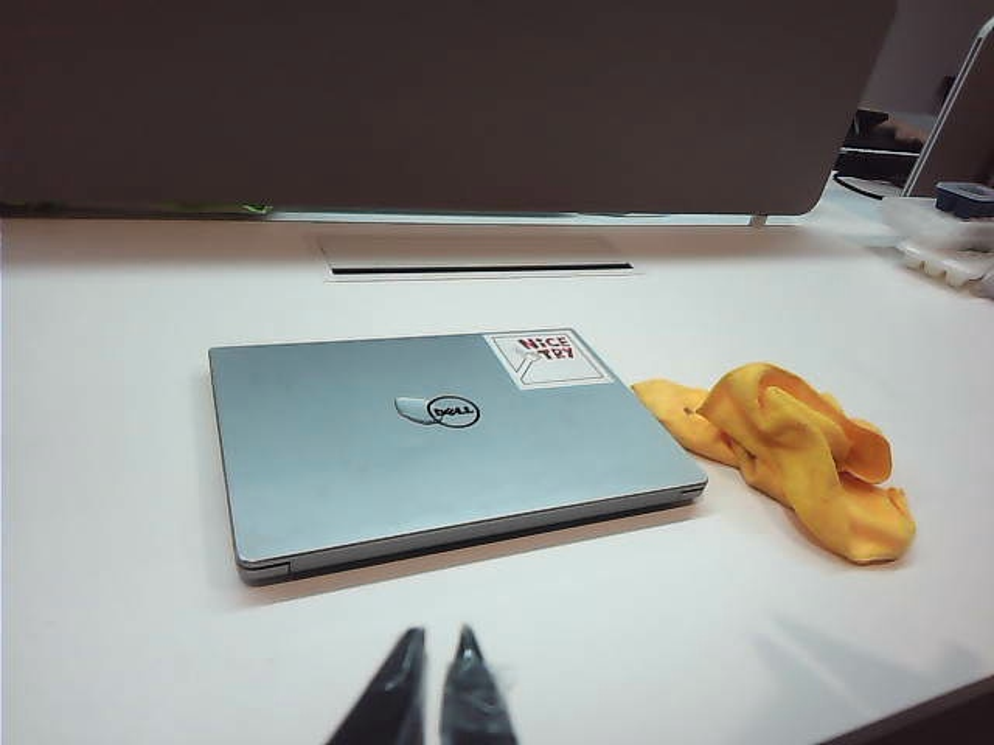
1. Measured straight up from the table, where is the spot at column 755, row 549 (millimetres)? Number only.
0
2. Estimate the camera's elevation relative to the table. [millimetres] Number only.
333
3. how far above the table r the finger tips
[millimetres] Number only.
250
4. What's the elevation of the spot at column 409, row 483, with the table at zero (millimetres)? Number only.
21
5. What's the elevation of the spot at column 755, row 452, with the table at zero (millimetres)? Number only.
20
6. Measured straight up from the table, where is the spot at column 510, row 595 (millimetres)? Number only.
0
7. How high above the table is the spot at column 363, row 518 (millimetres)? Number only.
22
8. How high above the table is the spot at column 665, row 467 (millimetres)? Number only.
21
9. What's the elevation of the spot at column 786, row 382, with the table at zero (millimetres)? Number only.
65
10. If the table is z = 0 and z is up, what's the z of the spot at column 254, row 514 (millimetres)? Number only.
21
